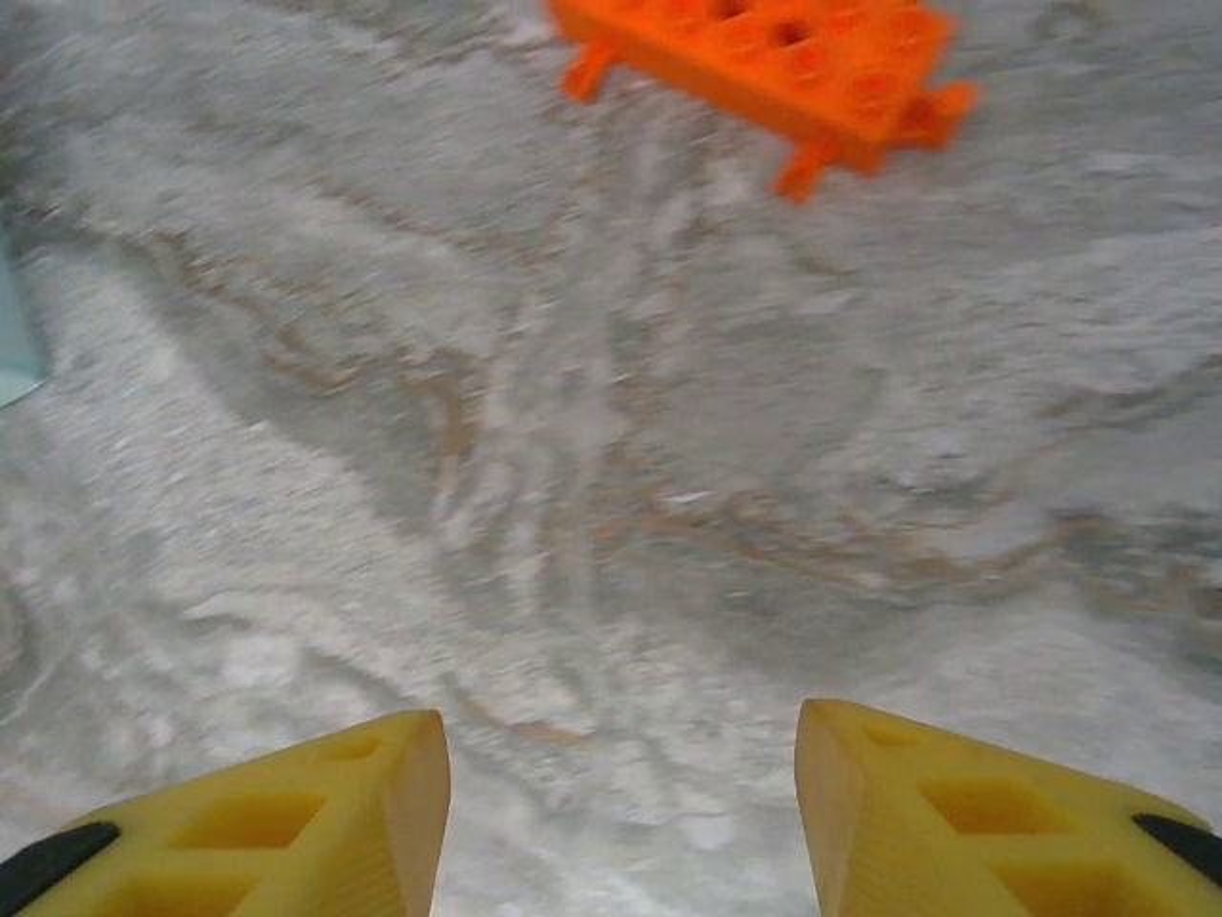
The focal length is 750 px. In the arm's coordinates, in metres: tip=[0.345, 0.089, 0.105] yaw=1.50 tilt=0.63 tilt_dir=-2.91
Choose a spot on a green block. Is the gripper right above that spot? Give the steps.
Green block: at (23, 354)
Going straight down, the gripper lands at: (697, 661)
Error right in the image ≈ -0.205 m
Error up in the image ≈ 0.091 m
Image right, in the arm's axes = (cos(yaw), sin(yaw)) = (cos(1.50), sin(1.50)) = (0.071, 0.997)
Image up, in the arm's axes = (-sin(yaw), cos(yaw)) = (-0.997, 0.071)
Move = error right × image right + error up × image up = -0.205 × (0.071, 0.997) + 0.091 × (-0.997, 0.071) = (-0.105, -0.198) m
Target = tip + move = (0.345, 0.089) + (-0.105, -0.198) = (0.240, -0.109) m
Distance to move = √((-0.105)² + (-0.198)²) = 0.224 m
Lined up (within 0.02 m)? 0.224 ≥ 0.02, so no
